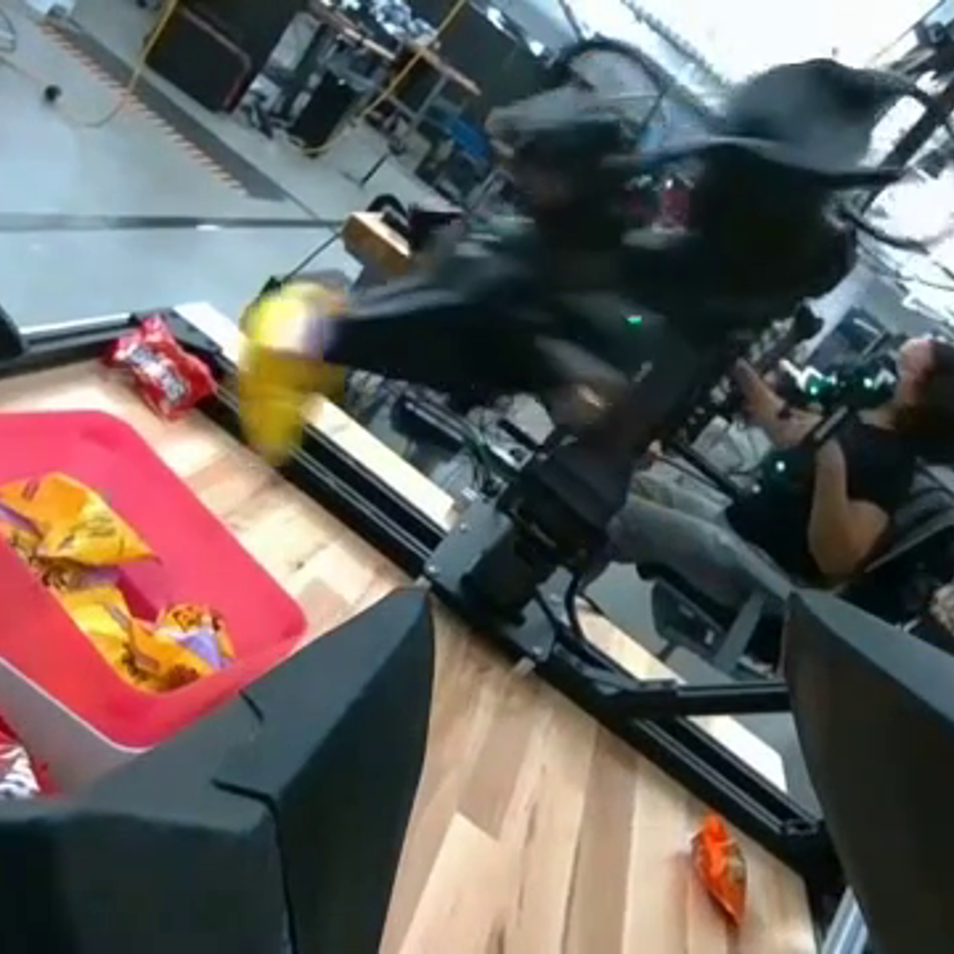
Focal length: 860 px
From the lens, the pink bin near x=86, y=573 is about 0.463 metres away.
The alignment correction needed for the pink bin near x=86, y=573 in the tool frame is 0.257 metres left and 0.148 metres down.
